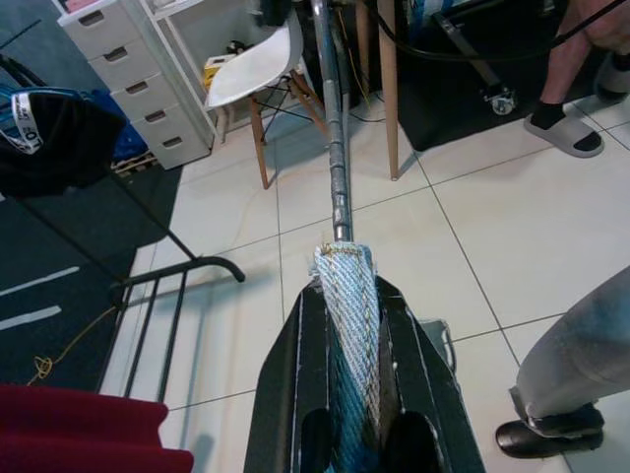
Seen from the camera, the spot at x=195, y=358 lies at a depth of 116.5 cm.
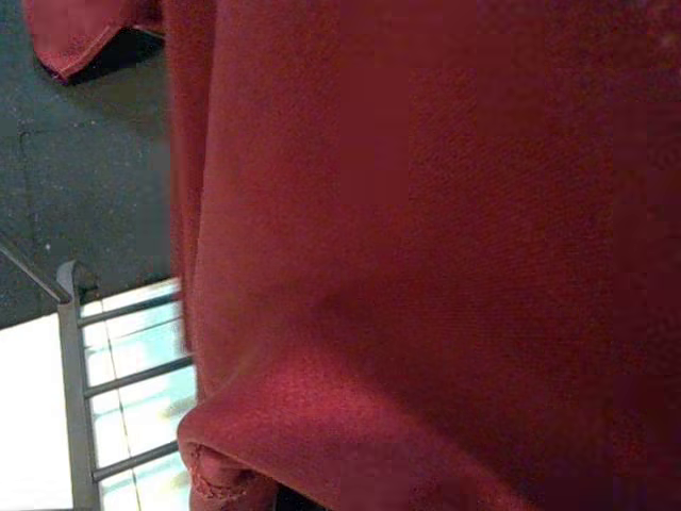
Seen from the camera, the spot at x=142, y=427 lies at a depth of 65.5 cm.
